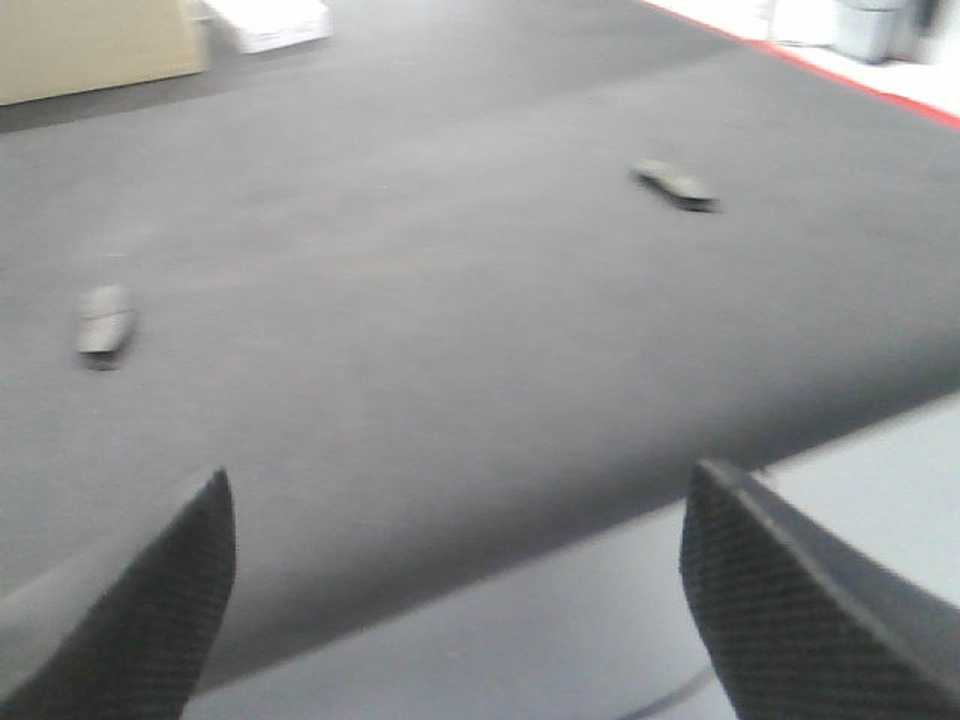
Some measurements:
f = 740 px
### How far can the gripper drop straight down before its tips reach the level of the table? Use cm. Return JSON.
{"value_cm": 26.9}

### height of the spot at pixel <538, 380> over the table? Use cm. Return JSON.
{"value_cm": 0.0}

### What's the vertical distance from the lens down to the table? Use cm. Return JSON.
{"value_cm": 36.6}

